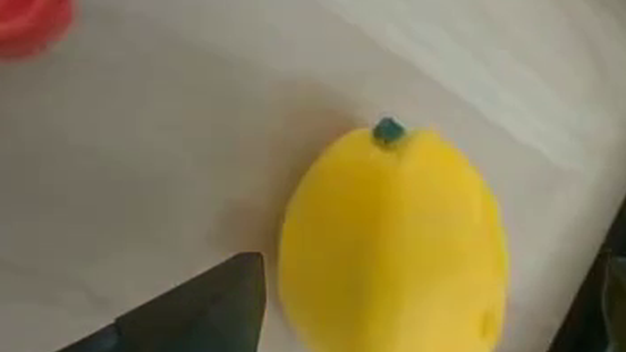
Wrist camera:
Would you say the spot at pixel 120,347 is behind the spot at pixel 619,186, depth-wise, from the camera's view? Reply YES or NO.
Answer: NO
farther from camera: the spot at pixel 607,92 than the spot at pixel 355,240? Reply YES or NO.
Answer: YES
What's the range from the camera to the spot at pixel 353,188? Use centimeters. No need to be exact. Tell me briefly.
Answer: 11 cm or so.
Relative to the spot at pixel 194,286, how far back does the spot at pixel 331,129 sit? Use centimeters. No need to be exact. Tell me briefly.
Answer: Around 5 cm, I think.
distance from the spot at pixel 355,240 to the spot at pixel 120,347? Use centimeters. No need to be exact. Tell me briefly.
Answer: approx 5 cm
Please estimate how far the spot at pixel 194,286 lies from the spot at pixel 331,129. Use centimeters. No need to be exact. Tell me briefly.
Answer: ~6 cm
